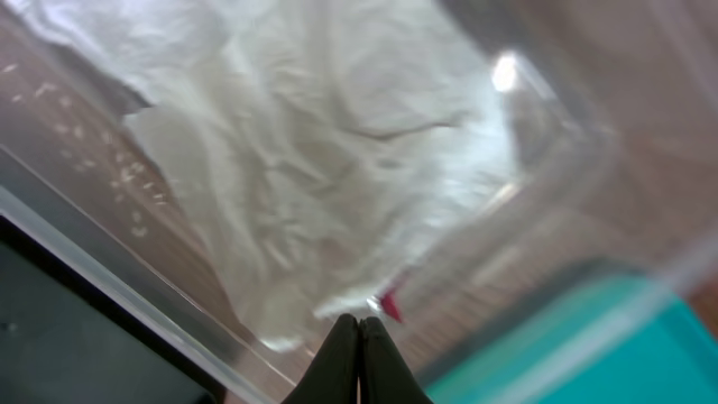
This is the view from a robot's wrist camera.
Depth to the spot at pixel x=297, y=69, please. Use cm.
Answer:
It's 18.5 centimeters away.
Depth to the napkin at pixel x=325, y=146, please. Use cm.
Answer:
It's 19.3 centimeters away.
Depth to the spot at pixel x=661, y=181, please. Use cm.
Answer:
It's 21.2 centimeters away.
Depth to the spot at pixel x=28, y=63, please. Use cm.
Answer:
It's 19.5 centimeters away.
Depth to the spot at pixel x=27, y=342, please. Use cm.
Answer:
It's 23.9 centimeters away.
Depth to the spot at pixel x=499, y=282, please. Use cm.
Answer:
It's 22.9 centimeters away.
